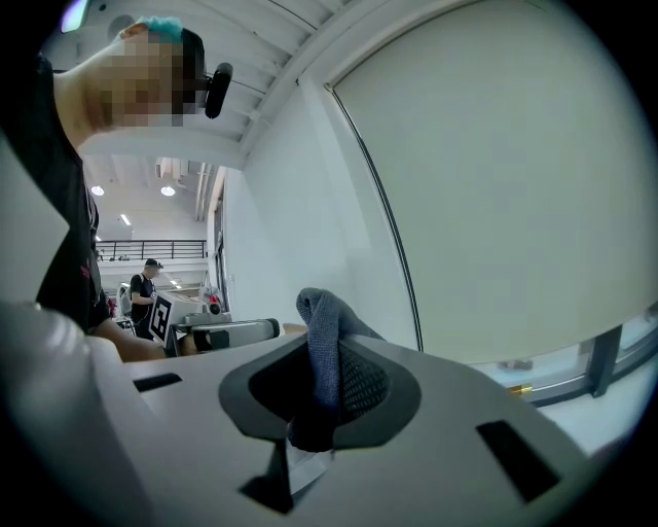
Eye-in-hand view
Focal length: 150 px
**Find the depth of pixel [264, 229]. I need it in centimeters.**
Roughly 114.3 centimeters from the viewpoint.

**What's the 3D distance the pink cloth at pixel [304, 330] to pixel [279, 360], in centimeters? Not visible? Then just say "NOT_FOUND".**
NOT_FOUND

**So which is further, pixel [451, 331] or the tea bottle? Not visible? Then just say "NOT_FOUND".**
NOT_FOUND

